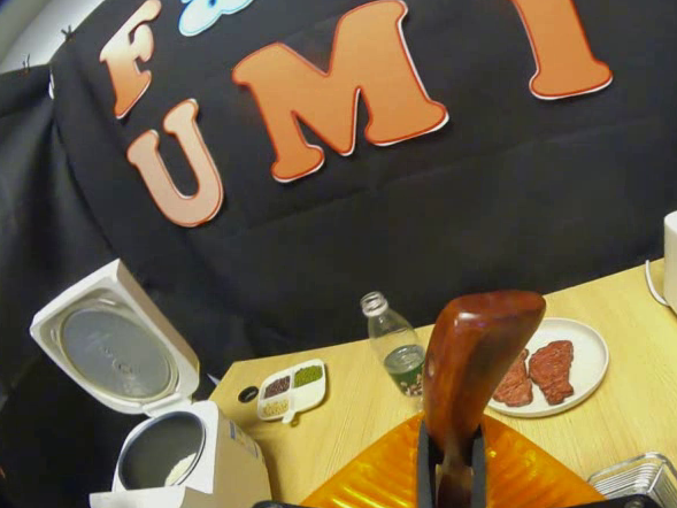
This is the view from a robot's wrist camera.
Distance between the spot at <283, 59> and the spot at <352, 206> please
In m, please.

Somewhere around 0.362 m.

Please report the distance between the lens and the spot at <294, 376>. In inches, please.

About 28.9 in.

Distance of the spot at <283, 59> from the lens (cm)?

61.3 cm.

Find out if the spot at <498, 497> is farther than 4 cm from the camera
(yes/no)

Yes

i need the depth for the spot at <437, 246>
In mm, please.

Approximately 711 mm.

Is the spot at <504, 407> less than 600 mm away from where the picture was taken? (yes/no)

Yes

